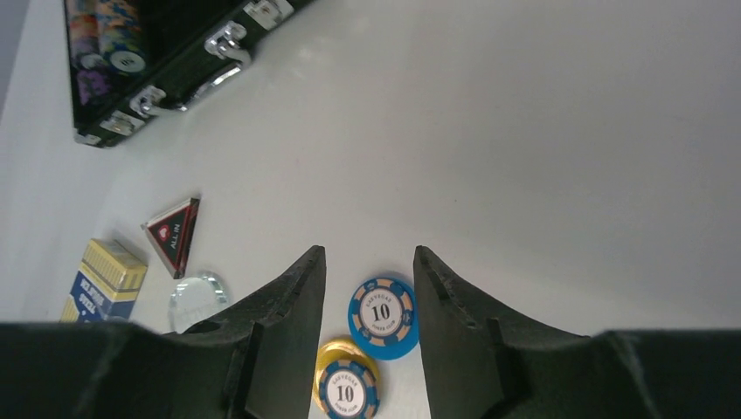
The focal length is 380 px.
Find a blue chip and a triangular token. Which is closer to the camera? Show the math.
Blue chip: pixel (382, 312), depth: about 22.9 cm
Triangular token: pixel (168, 229), depth: about 32.9 cm
Depths: 22.9 < 32.9
Closer: blue chip
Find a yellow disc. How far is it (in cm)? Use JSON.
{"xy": [341, 348], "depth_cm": 24.1}
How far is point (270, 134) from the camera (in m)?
0.30
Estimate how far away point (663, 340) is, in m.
0.03
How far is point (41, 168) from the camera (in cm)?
45.5
